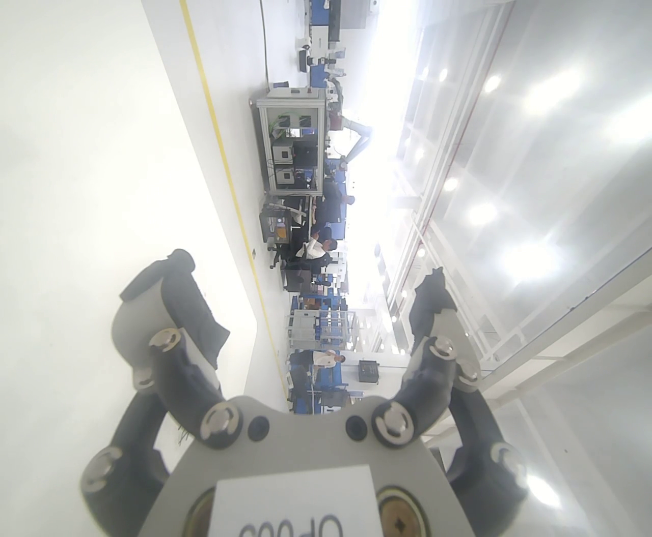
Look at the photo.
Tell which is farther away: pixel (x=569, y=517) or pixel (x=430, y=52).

Pixel (x=430, y=52).

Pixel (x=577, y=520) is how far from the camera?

Roughly 331 cm.

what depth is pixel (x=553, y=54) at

Roughly 384 cm.

